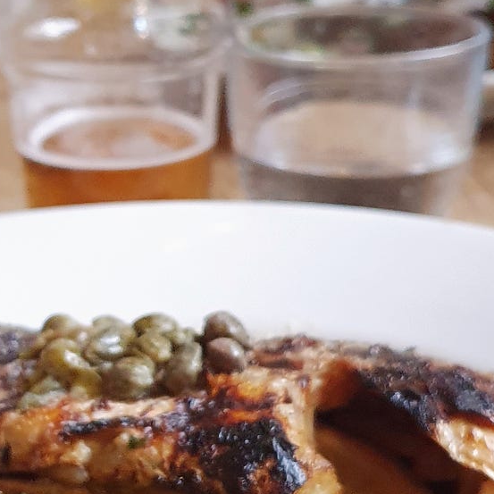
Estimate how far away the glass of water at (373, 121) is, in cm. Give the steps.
Edge pixels: (228, 108), (480, 108)
True size: about 8.0 cm
Size in the image = 480 - 228 = 252 px
Focal length: about 1320 px
Depth = focal length * true size / size in the image = 1320 * 8.0 / 252 = 41.9 cm
